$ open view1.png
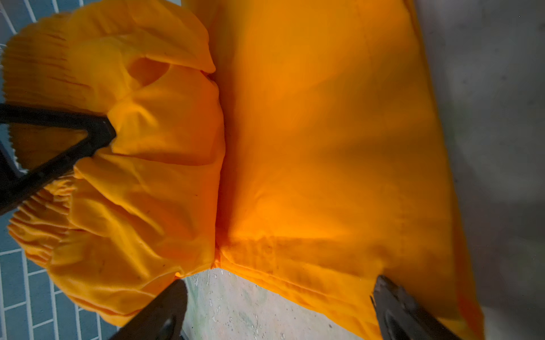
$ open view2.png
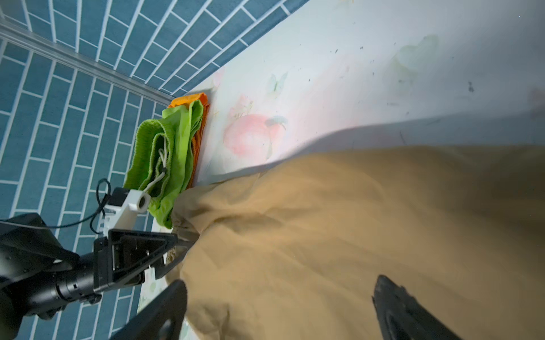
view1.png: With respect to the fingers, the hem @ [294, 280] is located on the right.
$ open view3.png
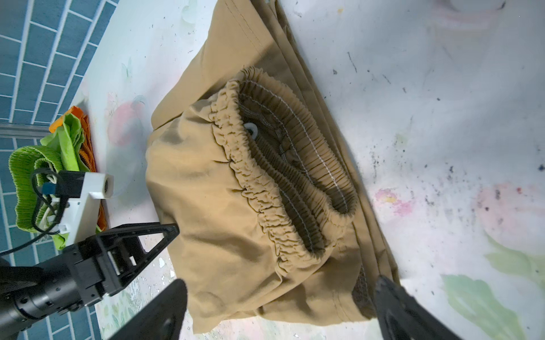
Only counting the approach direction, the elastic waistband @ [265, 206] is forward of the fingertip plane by 2 inches.
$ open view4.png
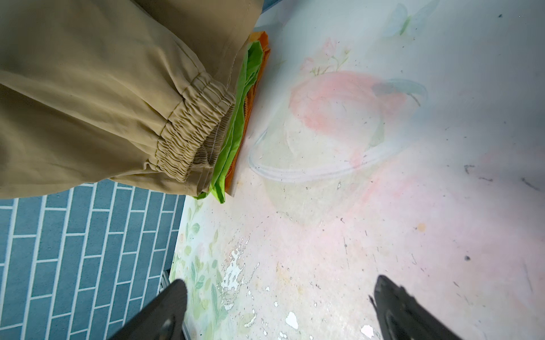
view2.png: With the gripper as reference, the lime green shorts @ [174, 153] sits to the left.
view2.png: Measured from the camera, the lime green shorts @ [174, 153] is 17 inches away.
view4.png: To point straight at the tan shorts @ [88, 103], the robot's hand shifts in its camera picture up.
